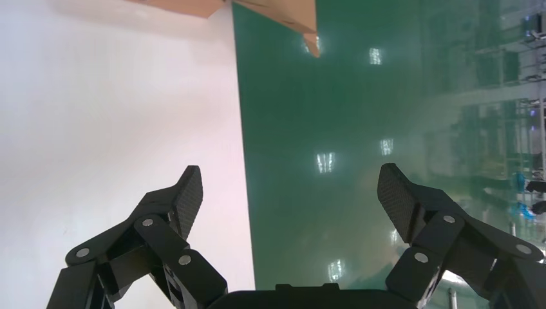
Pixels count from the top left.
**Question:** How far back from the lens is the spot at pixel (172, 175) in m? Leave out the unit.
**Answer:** 0.344

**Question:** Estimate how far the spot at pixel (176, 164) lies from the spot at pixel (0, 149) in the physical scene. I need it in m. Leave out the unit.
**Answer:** 0.157

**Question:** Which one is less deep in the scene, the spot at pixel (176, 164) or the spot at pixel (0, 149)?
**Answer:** spot at pixel (0, 149)

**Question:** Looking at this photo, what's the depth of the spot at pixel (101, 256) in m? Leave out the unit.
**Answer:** 0.086

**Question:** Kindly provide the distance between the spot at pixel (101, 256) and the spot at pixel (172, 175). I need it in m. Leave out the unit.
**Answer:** 0.268

